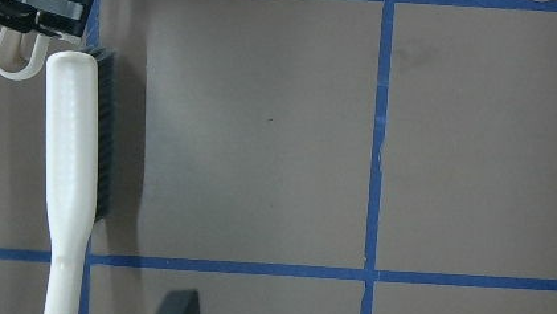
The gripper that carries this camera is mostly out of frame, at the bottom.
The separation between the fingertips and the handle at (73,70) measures 370 mm.
